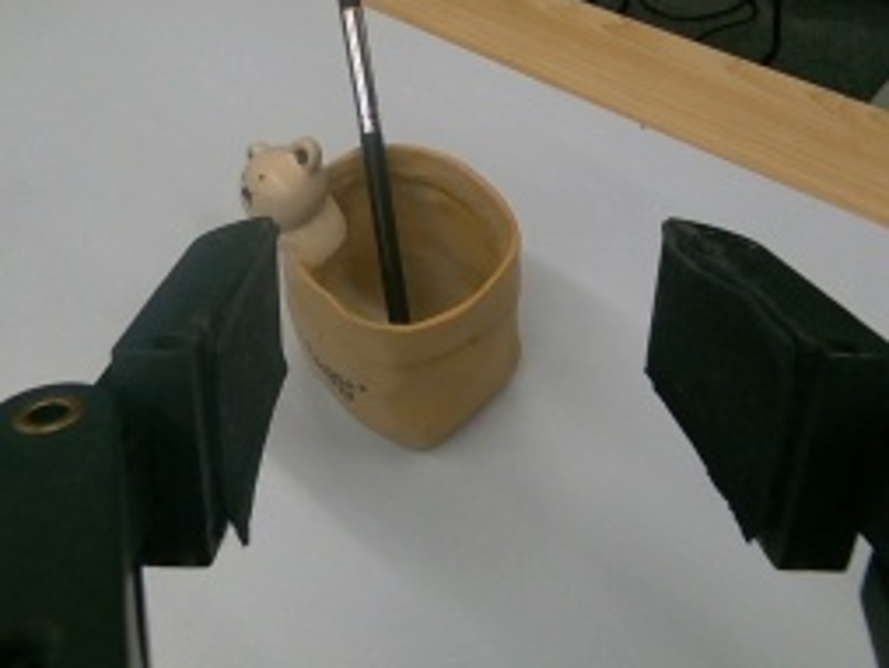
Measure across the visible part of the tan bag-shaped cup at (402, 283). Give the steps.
Physical size ~ 9.8 cm
Opposite edges: (402, 148), (402, 442)
Apparent size = 442 - 148 = 294 px
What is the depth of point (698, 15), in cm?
154.9
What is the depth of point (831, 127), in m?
0.376
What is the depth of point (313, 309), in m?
0.225
